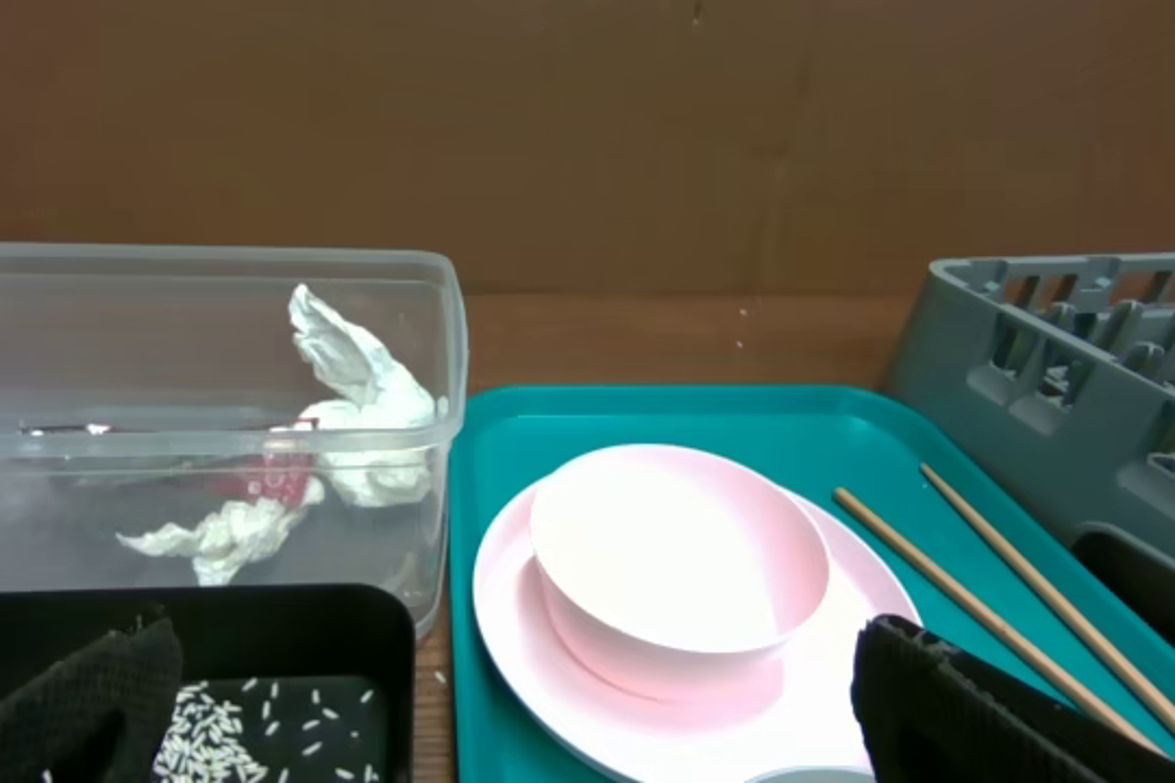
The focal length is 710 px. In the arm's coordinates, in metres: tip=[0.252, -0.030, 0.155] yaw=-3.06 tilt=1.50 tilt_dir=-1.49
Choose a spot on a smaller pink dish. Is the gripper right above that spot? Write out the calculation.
Smaller pink dish: at (684, 568)
Where the gripper would land: below the picture
Error right in the picture ≈ 0.084 m
Error up in the picture ≈ 0.168 m
Picture right, in the arm's axes = (cos(yaw), sin(yaw)) = (cos(-3.06), sin(-3.06)) = (-0.997, -0.082)
Picture up, in the arm's axes = (-sin(yaw), cos(yaw)) = (0.082, -0.997)
Move = error right × picture right + error up × picture up = 0.084 × (-0.997, -0.082) + 0.168 × (0.082, -0.997) = (-0.070, -0.174) m
New position = tip + move = (0.252, -0.030) + (-0.070, -0.174) = (0.182, -0.204) m
Length of the move = √((-0.070)² + (-0.174)²) = 0.188 m
Lined up (within 0.02 m)? 0.188 ≥ 0.02, so no
